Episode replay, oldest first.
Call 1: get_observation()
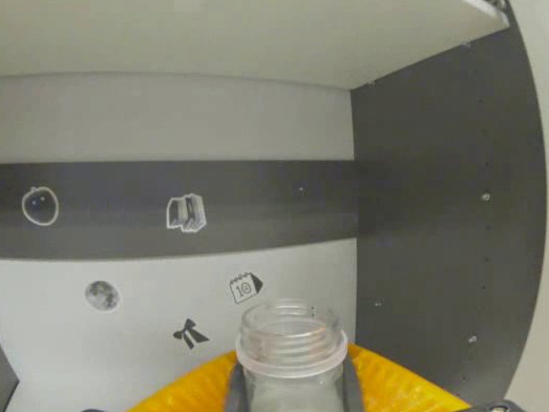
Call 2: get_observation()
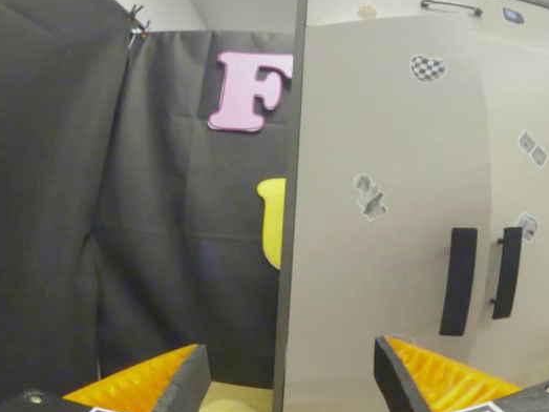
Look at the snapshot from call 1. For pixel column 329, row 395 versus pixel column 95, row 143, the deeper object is pixel column 95, row 143.
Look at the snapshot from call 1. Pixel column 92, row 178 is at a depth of 33 centimetres.
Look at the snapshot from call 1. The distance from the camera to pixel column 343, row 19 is 24 centimetres.
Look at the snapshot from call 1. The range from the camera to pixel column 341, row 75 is 38 centimetres.
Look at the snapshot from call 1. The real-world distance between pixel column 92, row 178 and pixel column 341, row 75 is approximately 33 centimetres.
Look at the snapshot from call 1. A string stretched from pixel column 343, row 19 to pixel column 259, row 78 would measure 18 centimetres.
